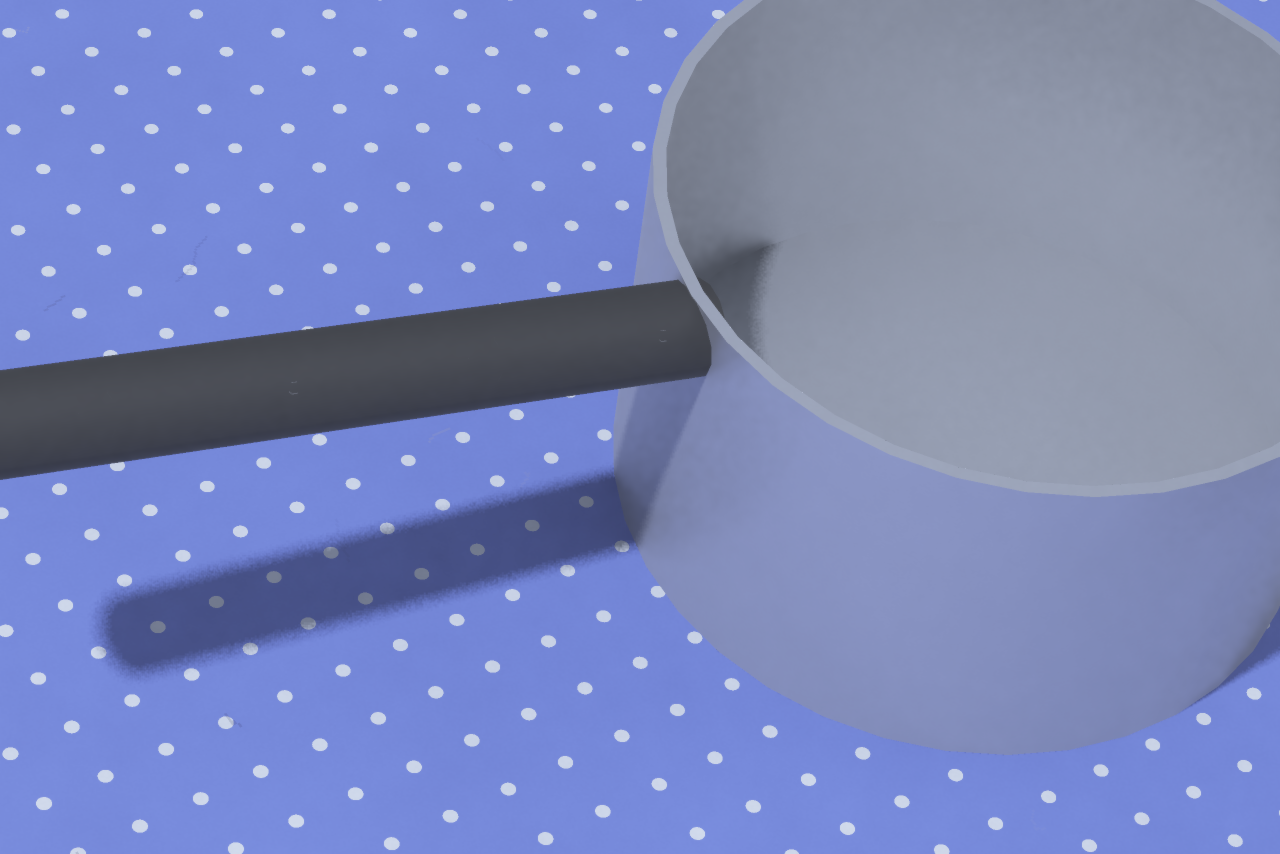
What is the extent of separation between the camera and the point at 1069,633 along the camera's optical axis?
93.5 centimetres

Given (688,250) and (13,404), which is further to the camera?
(688,250)

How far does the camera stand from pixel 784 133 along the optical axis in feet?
3.37

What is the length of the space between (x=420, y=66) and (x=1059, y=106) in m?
0.17

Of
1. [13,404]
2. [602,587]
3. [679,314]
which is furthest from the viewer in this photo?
[602,587]

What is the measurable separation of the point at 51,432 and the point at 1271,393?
0.33 meters

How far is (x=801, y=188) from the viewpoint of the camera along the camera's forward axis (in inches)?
41.26

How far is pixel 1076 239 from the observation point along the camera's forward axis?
41.97 inches

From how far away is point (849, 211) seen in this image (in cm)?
106.3

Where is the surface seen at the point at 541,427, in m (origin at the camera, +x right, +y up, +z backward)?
(-0.023, 0.000, -1.016)

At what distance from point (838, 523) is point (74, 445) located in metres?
0.17

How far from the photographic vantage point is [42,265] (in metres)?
1.03

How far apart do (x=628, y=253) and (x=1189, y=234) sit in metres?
0.14

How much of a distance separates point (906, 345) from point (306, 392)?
21.7 centimetres

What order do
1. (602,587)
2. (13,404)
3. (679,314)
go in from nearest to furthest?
(13,404) < (679,314) < (602,587)

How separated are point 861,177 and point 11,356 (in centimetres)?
21.2

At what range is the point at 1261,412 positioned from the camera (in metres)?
1.04

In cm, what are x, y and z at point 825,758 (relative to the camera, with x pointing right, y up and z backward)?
(4.2, -7.4, -96.2)

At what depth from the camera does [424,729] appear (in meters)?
0.95

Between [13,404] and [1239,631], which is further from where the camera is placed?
[1239,631]

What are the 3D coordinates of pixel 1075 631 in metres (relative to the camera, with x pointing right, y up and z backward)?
(0.095, -0.045, -0.935)

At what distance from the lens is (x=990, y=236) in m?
1.07
